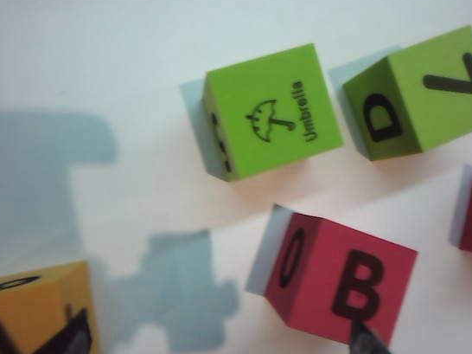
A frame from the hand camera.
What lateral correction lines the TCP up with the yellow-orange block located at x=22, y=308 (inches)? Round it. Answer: left: 3 in
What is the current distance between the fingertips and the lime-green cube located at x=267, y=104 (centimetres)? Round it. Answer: roughly 11 cm
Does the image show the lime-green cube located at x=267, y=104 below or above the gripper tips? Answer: above
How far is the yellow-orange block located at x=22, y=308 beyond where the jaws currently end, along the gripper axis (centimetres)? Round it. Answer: roughly 4 cm
